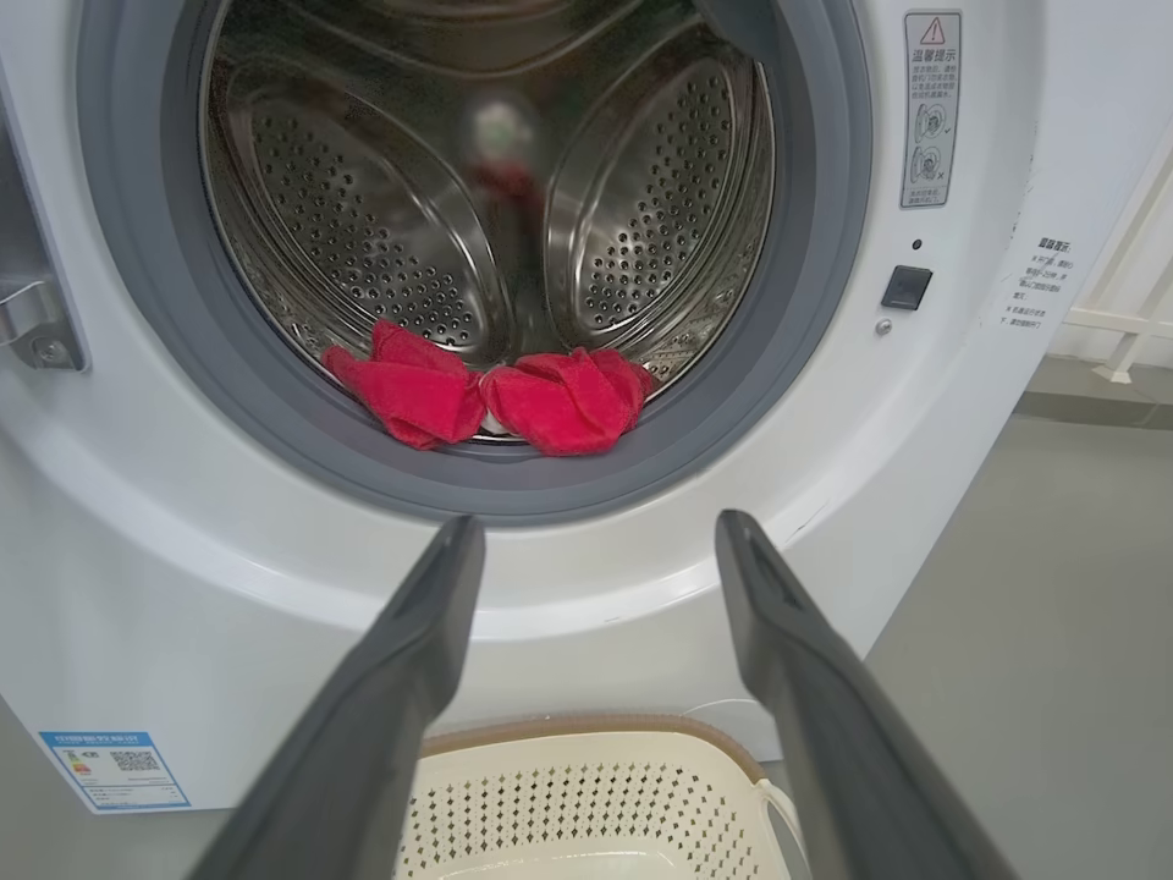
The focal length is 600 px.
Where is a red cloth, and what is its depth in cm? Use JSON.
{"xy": [566, 399], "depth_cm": 37.7}
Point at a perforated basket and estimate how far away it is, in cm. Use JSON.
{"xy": [610, 798], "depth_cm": 49.8}
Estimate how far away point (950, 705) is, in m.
0.703
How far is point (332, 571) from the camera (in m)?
0.343
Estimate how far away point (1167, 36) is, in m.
0.235
